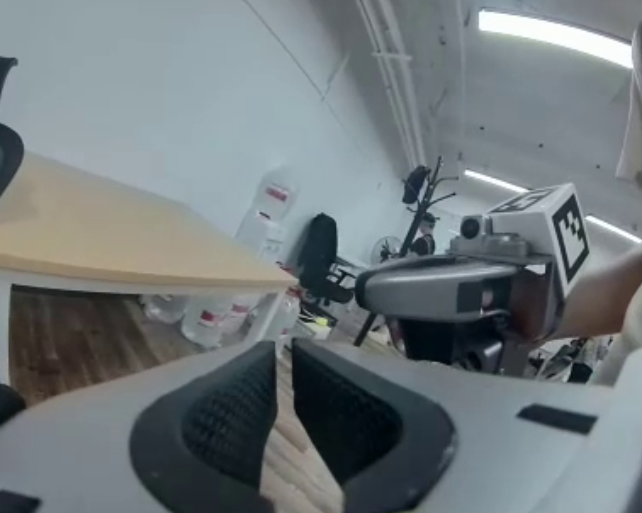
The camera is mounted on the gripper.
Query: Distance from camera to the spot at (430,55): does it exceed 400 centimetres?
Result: no
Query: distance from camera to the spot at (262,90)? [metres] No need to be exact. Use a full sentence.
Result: The spot at (262,90) sits 1.57 metres from the camera.
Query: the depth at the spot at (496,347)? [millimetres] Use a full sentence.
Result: In this image, the depth of the spot at (496,347) is roughly 189 millimetres.
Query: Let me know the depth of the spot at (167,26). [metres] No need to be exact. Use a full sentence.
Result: Along the camera's viewing axis, the spot at (167,26) is 0.84 metres out.
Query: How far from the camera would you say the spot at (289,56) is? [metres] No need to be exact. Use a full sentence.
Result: In camera coordinates, the spot at (289,56) has a depth of 1.60 metres.
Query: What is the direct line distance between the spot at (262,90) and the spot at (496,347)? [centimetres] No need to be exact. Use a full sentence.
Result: The Euclidean distance from the spot at (262,90) to the spot at (496,347) measures 196 centimetres.
